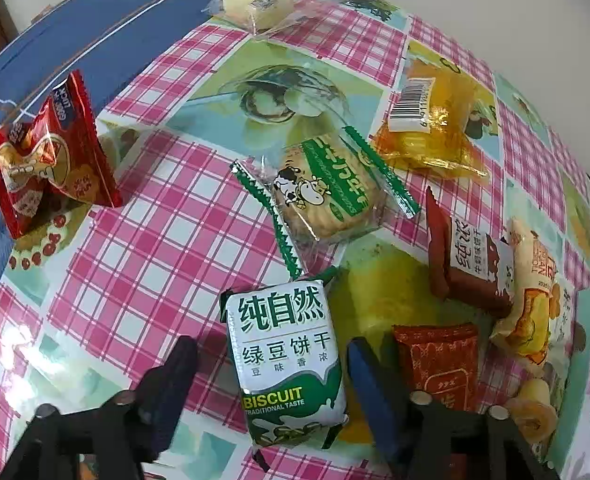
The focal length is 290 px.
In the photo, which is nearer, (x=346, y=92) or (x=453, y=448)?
(x=453, y=448)

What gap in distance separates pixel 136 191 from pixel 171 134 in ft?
0.132

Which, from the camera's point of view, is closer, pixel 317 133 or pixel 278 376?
pixel 278 376

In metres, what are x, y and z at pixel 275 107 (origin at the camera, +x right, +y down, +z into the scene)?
(-0.011, -0.084, 0.167)

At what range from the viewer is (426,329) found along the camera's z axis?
0.137m

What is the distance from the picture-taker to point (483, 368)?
0.470 ft

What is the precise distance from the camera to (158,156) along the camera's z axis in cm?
14.1

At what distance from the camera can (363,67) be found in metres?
0.199

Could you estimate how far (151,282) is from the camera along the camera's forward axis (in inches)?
4.73

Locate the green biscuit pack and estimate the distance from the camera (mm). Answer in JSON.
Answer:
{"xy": [287, 362], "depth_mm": 98}

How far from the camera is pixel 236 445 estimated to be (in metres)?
0.104

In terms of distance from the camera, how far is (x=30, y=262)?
10.6 cm

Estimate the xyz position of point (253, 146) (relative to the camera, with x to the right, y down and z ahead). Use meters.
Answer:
(-0.023, -0.053, 0.154)

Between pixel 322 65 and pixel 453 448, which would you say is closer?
pixel 453 448

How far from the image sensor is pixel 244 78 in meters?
0.171

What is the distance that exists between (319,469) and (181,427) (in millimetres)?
70

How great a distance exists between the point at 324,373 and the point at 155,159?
135 mm

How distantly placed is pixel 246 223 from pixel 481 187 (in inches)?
7.07
